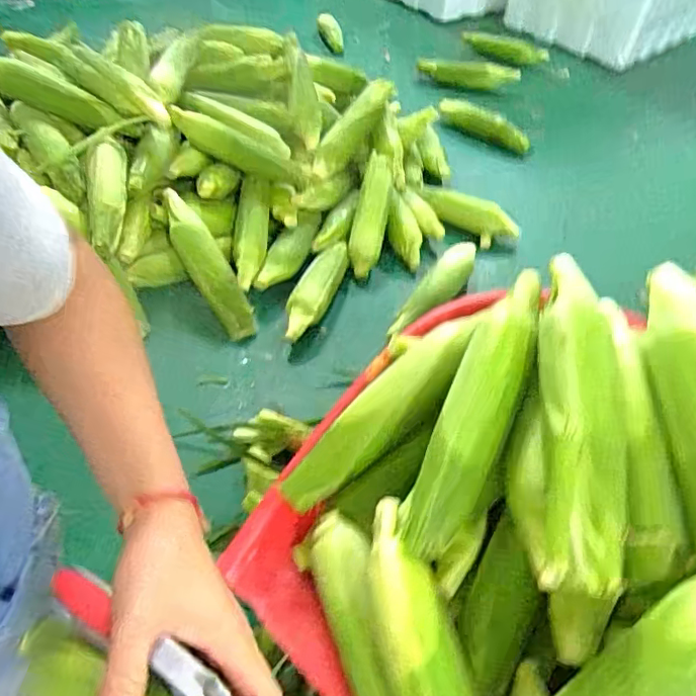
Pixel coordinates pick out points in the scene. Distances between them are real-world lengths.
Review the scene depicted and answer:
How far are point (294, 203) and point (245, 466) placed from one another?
494 millimetres

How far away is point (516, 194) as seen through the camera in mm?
1505

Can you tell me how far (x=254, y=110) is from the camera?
1030mm

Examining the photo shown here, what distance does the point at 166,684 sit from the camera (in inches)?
11.06

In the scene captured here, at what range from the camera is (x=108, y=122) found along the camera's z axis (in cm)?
89.7

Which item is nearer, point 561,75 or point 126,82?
point 126,82

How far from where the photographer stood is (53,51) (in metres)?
0.977

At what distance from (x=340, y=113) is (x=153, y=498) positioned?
929mm

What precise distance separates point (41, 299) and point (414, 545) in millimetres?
296

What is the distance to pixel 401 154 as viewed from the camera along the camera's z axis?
1.056m

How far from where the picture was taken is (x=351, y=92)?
1.192 metres

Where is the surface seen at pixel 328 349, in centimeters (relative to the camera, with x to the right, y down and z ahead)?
(-2.9, 0.2, 84.1)

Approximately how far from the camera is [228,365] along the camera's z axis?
2.714 feet

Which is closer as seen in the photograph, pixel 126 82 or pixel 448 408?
pixel 448 408

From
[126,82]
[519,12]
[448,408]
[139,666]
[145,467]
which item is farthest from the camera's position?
[519,12]

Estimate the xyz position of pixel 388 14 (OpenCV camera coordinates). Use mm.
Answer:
(140, -1137, 1980)

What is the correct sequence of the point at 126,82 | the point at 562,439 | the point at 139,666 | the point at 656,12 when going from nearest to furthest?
the point at 139,666 < the point at 562,439 < the point at 126,82 < the point at 656,12

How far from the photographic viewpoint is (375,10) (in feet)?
6.667

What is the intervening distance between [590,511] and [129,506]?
0.283m

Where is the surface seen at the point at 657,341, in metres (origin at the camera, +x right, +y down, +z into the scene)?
(0.235, -0.005, 0.441)

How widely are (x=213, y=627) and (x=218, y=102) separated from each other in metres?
0.914

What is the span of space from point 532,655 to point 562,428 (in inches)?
7.55

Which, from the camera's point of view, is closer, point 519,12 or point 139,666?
point 139,666
